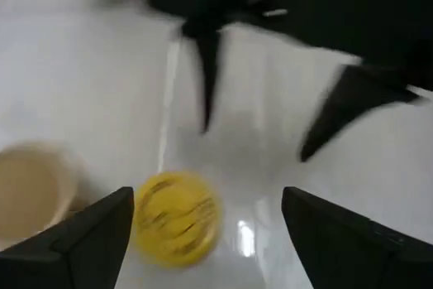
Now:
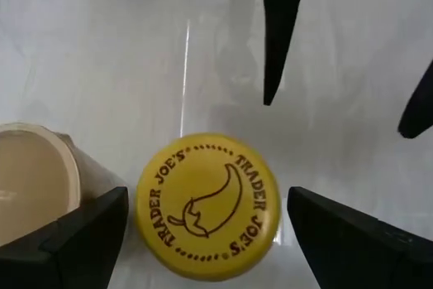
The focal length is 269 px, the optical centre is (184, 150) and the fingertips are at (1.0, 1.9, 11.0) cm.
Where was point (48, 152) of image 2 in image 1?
[44, 170]
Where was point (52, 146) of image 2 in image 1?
[47, 164]
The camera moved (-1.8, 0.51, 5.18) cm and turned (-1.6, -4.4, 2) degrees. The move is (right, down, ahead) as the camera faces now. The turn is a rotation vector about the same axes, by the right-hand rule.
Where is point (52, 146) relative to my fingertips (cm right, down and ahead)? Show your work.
In image 1: (47, 164)
Lens distortion: small, but the point shifts too little to triangulate reliably
Depth by eye: about 9.0 cm
Right of the camera = (x - centre x) * depth / focal length = (52 - 184) * 9.0 / 269 = -4.4 cm
Down from the camera = (y - centre y) * depth / focal length = (146 - 150) * 9.0 / 269 = -0.1 cm
Offset = (right, down, depth) - fingertips = (-4.4, -0.1, 9.0) - (1.0, 1.9, 11.0) = (-5.4, -2.0, -2.0) cm
Between the fingers? no
